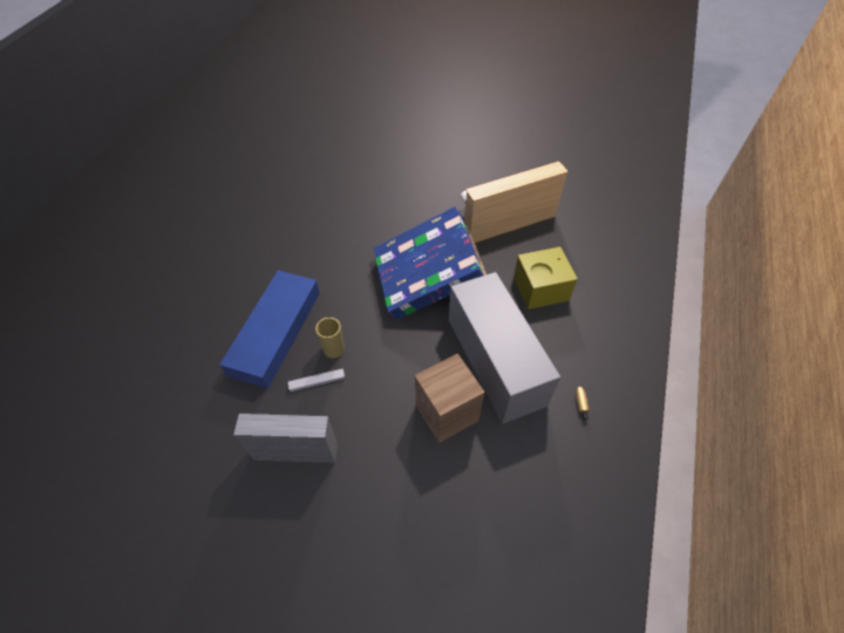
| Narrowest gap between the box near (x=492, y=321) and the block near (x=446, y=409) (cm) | 2.5 |
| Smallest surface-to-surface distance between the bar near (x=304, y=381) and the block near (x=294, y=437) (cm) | 6.6 |
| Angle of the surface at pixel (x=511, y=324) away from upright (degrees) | 90 |
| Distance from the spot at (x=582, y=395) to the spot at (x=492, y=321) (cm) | 14.6 |
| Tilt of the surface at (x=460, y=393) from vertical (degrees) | 90 |
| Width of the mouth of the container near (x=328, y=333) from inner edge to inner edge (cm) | 2.8 |
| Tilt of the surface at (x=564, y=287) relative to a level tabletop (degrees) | 89 |
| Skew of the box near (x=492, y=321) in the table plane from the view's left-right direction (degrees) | 68 |
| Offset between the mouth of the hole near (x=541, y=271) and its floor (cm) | 0.5 |
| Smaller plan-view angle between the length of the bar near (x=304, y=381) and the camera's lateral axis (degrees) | 15 |
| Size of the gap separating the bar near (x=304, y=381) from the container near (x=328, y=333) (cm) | 2.3 |
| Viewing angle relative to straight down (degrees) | 35 |
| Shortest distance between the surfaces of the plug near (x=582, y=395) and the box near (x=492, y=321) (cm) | 3.6 |
